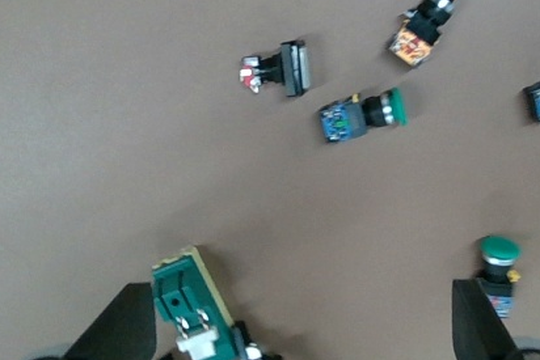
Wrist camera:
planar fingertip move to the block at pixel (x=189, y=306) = Left by 0.129 metres, down by 0.172 metres
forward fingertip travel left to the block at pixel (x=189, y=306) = 0.308 metres
